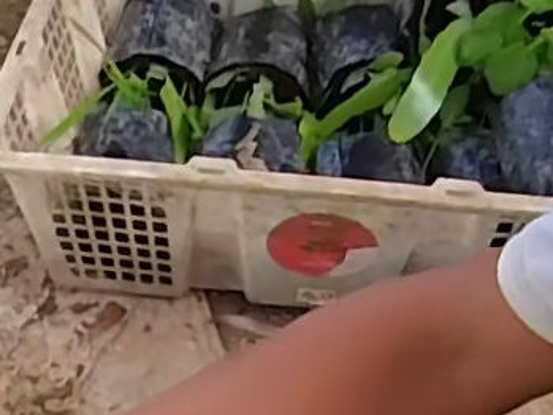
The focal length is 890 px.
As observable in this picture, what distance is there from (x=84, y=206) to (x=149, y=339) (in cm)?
12.8

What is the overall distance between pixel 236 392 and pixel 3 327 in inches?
11.96

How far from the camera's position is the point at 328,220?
1.956ft

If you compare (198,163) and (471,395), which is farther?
(198,163)

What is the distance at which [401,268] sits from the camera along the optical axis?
25.33 inches

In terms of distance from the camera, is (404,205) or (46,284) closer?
(404,205)

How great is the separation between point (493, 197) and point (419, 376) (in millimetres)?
168

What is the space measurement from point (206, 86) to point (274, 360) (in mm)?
349

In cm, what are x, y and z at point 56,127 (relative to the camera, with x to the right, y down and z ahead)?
(-16.2, -5.9, 64.9)

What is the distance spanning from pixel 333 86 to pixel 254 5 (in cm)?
13.1

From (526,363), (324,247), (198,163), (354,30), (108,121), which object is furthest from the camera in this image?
(354,30)

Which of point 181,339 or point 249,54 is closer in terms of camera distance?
point 181,339

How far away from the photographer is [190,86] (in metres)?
0.758

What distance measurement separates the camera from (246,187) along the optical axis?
559 millimetres

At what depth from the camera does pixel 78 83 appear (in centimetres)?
74.0

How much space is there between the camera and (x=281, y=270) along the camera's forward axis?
2.123 feet

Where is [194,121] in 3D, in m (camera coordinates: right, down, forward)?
(-0.066, -0.069, 0.708)

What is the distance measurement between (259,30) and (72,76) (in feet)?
0.540

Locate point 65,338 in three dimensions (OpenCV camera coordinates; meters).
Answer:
(-0.162, 0.100, 0.682)

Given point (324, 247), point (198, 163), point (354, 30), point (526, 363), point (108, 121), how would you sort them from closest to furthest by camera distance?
point (526, 363) → point (198, 163) → point (324, 247) → point (108, 121) → point (354, 30)

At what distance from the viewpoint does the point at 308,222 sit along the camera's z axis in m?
0.600

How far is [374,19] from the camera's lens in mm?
770

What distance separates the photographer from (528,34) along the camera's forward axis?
2.205 ft
